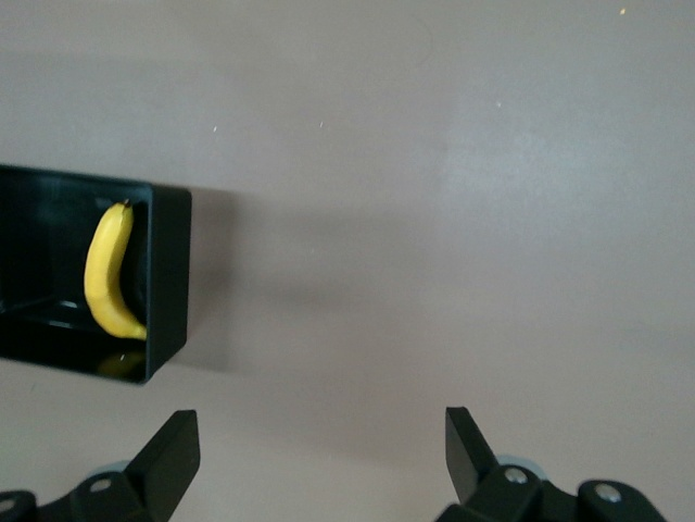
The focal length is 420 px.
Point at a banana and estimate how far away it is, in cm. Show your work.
Position in the image: (112, 314)
Endpoints: (104, 213), (118, 337)
Span in the image = sqrt((118 - 104)^2 + (337 - 213)^2) = 125 px
Actual span ≈ 16.3 cm
Depth = focal length * actual span / span in the image = 420 * 16.3 / 125 = 54.8 cm
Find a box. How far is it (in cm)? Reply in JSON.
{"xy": [51, 211], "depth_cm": 58.8}
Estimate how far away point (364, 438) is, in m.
0.572
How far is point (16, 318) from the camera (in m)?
0.613
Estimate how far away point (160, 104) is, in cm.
53.8
